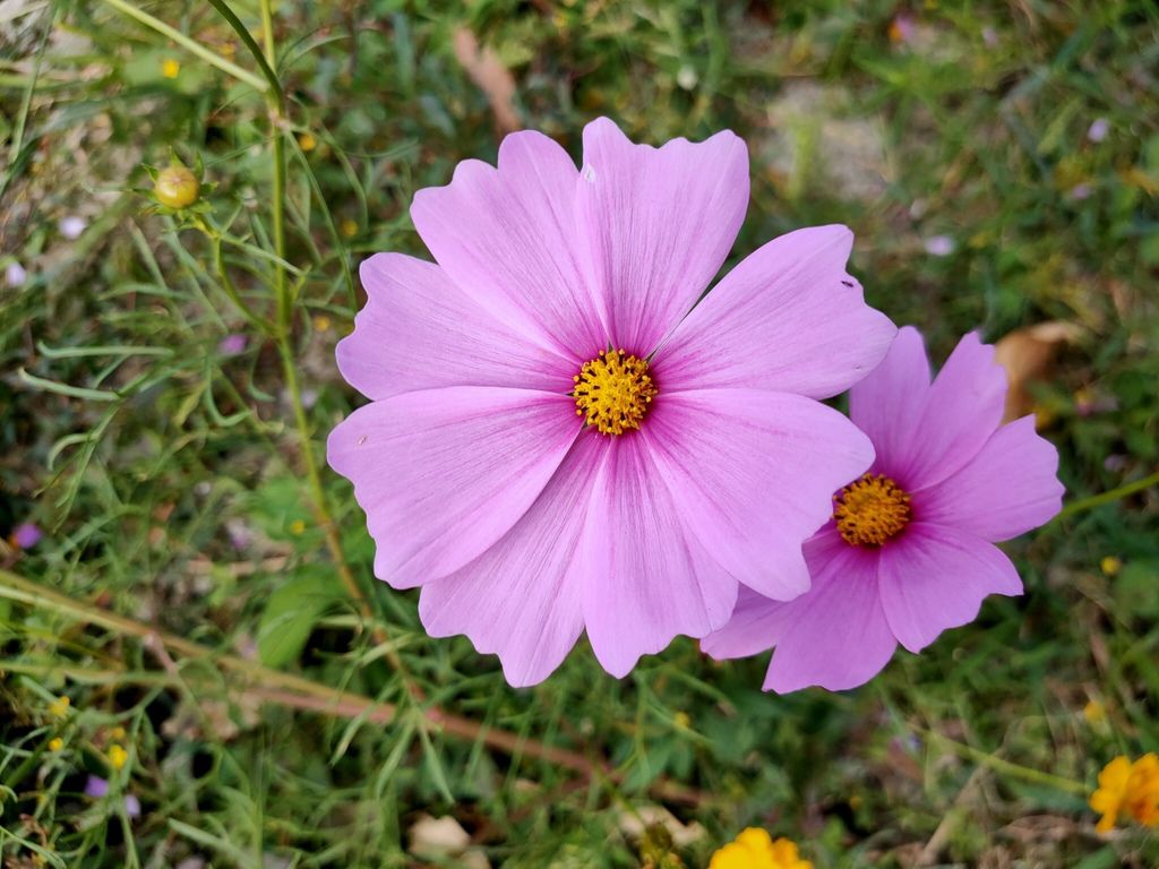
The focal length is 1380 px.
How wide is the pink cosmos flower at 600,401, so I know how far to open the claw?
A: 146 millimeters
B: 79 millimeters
B: 79 millimeters
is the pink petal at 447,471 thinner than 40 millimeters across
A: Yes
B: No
A: Yes
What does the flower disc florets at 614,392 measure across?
12 millimeters
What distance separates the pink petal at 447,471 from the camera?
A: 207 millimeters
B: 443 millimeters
A: 207 millimeters
